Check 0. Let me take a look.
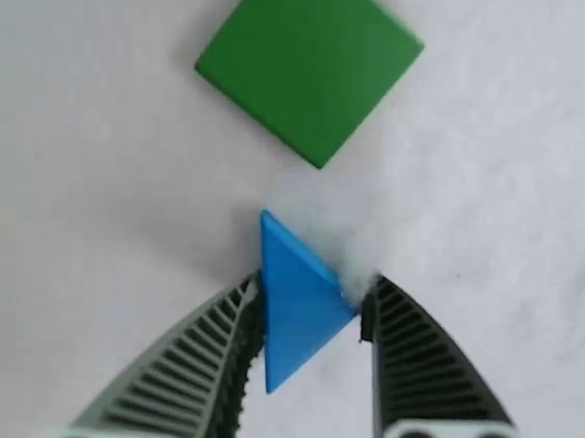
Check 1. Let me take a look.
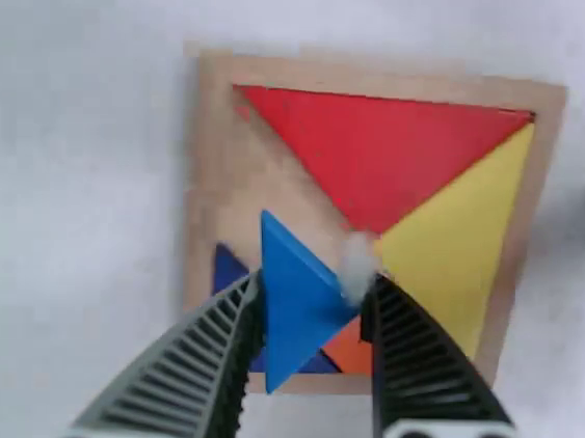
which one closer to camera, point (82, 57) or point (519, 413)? Point (82, 57).
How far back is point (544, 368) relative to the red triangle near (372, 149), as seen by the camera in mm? About 36mm.
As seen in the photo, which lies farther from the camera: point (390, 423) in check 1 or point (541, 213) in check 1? Point (541, 213) in check 1.
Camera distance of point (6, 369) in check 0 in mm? About 127mm.
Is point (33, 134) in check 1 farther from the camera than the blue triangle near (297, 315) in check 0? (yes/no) Yes.
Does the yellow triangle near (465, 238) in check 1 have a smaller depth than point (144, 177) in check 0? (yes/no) No.
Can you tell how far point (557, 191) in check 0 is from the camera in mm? About 116mm.
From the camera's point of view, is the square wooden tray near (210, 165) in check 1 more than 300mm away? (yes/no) No.
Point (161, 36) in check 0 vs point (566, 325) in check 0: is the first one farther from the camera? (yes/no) No.
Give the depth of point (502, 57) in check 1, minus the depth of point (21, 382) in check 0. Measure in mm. 29mm.
